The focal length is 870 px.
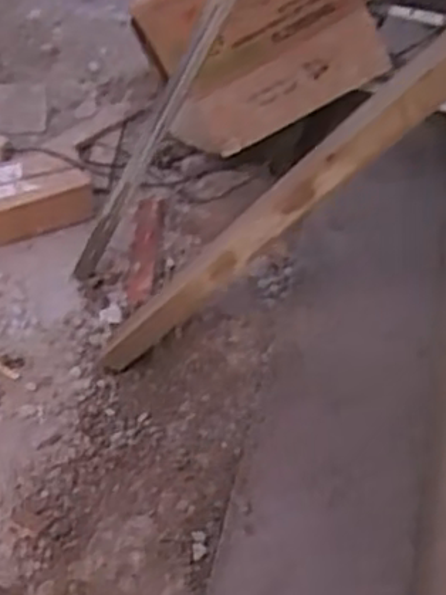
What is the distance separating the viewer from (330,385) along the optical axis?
1477mm

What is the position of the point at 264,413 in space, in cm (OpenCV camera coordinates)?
(7.1, 19.7, 145.3)

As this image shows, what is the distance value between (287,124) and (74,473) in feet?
2.670

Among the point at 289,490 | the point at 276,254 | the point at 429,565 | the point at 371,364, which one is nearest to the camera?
the point at 429,565

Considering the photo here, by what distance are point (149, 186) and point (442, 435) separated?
84.0 cm

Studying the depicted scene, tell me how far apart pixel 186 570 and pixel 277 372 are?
1.329ft

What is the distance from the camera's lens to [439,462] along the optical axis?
1321mm

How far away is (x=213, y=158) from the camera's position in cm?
185.8

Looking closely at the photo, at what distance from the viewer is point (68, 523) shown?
1.385 metres

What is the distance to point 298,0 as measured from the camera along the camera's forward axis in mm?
1655

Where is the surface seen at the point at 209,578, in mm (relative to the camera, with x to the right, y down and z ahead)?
(-19, 406, 1234)

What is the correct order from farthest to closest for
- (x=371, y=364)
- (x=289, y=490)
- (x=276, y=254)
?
(x=276, y=254) → (x=371, y=364) → (x=289, y=490)

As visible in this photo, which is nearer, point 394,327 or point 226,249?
point 226,249

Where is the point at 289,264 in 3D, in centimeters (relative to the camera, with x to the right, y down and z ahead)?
(12.8, -6.2, 166.3)

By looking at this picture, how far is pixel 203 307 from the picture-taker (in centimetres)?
162.9

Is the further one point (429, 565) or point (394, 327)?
point (394, 327)

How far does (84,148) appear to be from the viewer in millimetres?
1942

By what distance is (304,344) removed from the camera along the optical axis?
154.7cm

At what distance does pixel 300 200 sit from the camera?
1.174m

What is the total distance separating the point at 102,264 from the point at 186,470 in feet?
1.786

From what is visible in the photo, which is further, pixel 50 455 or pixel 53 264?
pixel 53 264

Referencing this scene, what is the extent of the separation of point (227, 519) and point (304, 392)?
0.922 feet

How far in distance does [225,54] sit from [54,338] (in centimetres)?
65.7
